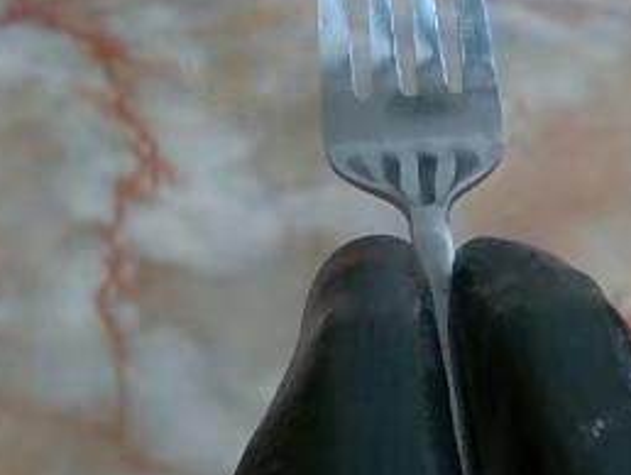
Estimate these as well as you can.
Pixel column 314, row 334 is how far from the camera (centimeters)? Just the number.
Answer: 8.0
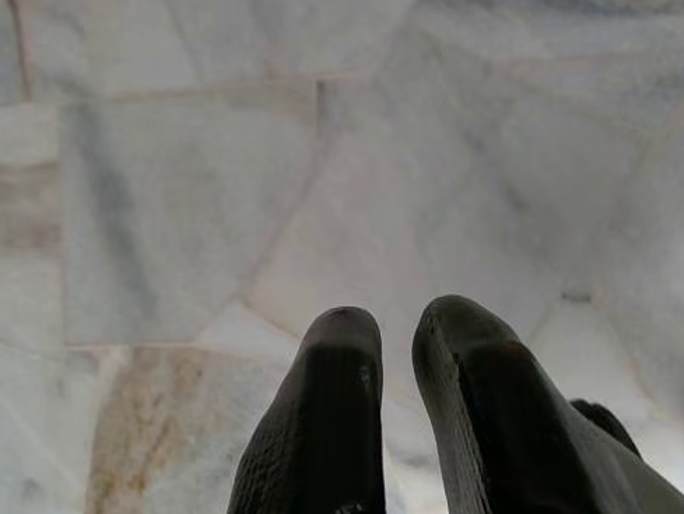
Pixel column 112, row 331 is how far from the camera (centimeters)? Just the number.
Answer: 74.9
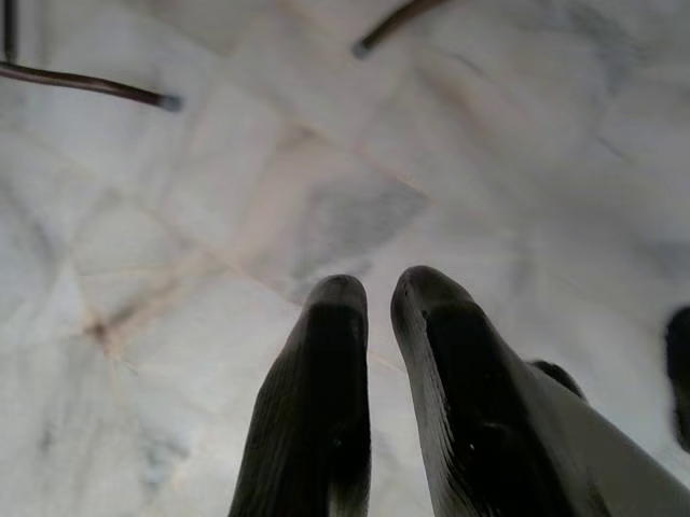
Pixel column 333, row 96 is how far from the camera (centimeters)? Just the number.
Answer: 76.1
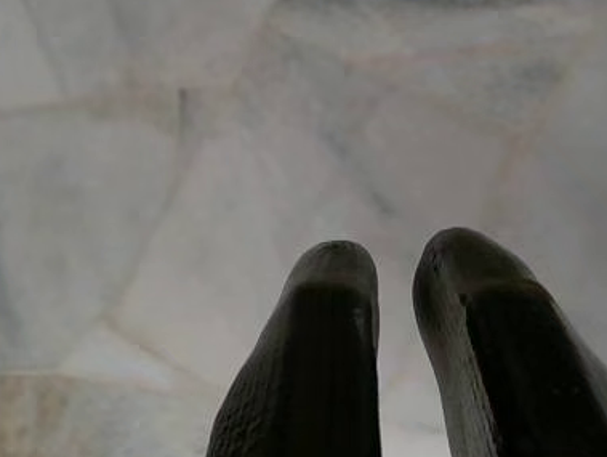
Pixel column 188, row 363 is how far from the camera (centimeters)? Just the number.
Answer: 75.4
